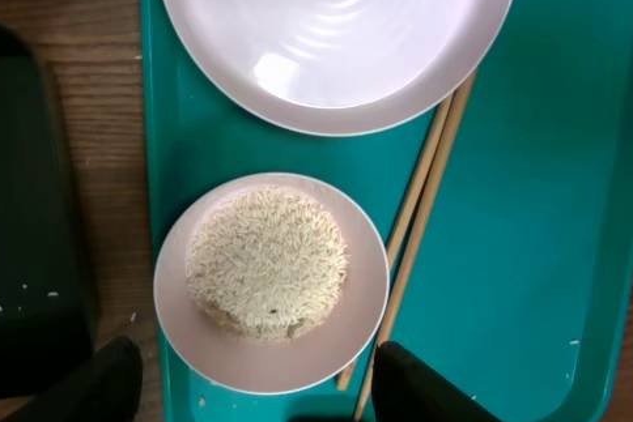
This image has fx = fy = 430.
To aim at the large white plate seen at (338, 50), where should the TCP go, across and up or down (cm)?
Answer:
right 4.4 cm / up 4.8 cm
Distance the end effector must still advance to draw level with the large white plate seen at (338, 50) (cm)?
Answer:
approximately 17.8 cm
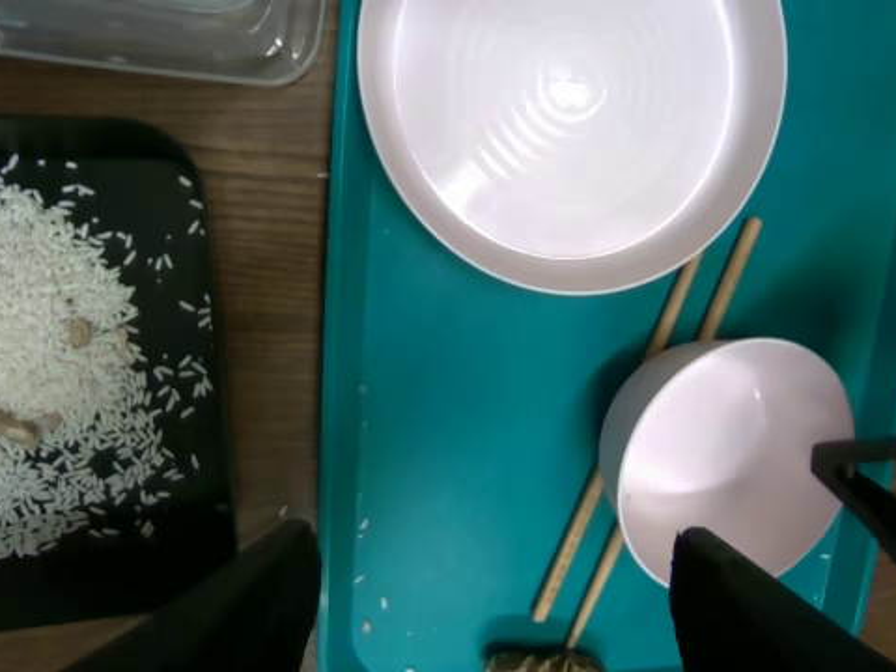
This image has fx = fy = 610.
To aim at the black tray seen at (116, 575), where should the TCP go, across and up or down (cm)?
Answer:
left 16.5 cm / down 13.5 cm
Distance the end effector must still advance to draw level with the black tray (cm)?
Answer:
approximately 11.7 cm
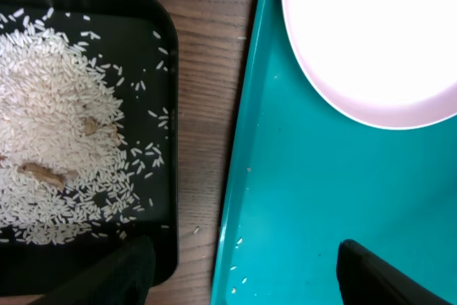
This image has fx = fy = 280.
To aim at the black tray seen at (21, 269), where should the TCP go, across and up or down (cm)?
Answer:
left 16.1 cm / down 8.9 cm
Distance the end effector must still advance to draw level with the brown food scrap seen at (29, 169) (cm)?
Answer:
approximately 9.1 cm
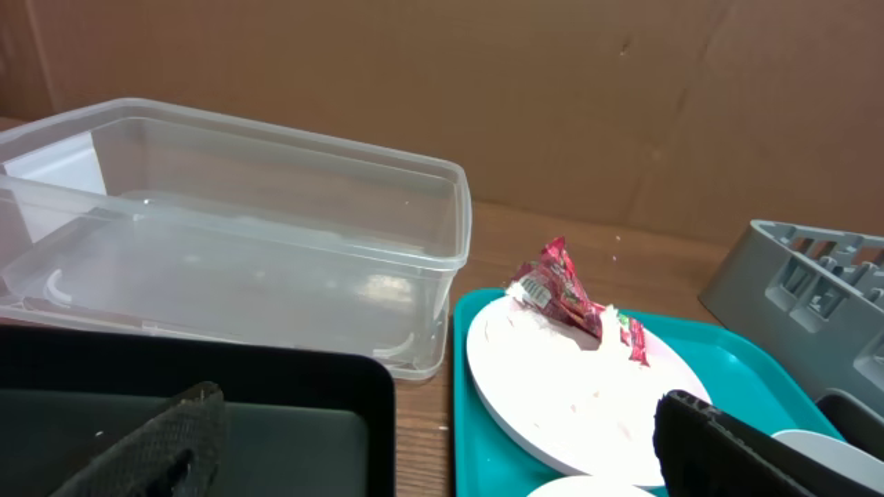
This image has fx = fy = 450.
To aim at the large white plate seen at (575, 457), where should the TCP go, across and up or down (cm)?
Answer:
right 8.4 cm / down 17.1 cm
Distance the end effector must still advance to draw level with the large white plate seen at (575, 457) (cm)?
Answer:
approximately 12.6 cm
